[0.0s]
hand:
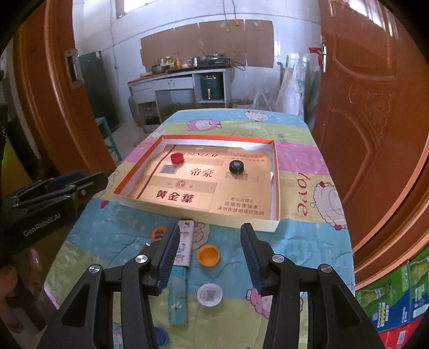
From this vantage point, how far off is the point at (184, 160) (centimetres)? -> It's roughly 38.1 centimetres from the lens.
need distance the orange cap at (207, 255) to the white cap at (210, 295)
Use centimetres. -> That's roughly 5.7 centimetres.
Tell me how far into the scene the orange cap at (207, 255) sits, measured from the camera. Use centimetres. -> About 21.3 centimetres from the camera.
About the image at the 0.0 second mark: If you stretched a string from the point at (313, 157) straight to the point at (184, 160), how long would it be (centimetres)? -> Straight line: 32.1 centimetres.
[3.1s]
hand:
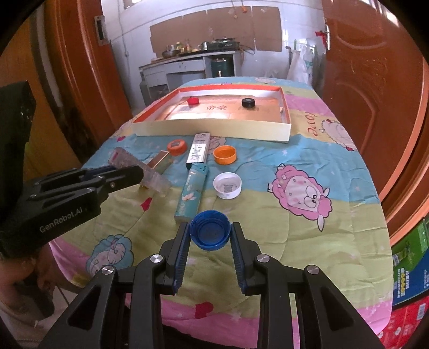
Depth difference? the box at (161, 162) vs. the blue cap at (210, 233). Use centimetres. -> It's 10.1 centimetres farther away.
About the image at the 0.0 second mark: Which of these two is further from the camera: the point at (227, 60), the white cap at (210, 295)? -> The point at (227, 60) is further away.
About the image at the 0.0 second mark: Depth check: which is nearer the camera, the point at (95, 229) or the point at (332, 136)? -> Should be the point at (95, 229).
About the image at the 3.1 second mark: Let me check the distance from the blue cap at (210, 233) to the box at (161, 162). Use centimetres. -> Best guess: 13.9 centimetres.
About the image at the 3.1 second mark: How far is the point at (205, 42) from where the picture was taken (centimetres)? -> Roughly 154.0 centimetres from the viewpoint.
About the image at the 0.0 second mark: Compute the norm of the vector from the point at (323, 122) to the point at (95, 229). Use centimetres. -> My estimate is 112.1 centimetres.
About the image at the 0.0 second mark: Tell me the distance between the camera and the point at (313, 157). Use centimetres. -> The depth is 36.1 centimetres.
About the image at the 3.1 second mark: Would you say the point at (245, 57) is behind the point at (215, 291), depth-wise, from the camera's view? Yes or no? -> yes
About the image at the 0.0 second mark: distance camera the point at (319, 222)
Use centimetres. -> About 23.3 centimetres from the camera.
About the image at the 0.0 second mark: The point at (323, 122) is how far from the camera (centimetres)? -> 77.0 centimetres.
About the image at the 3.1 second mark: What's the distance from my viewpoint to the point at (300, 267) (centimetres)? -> The depth is 11.6 centimetres.
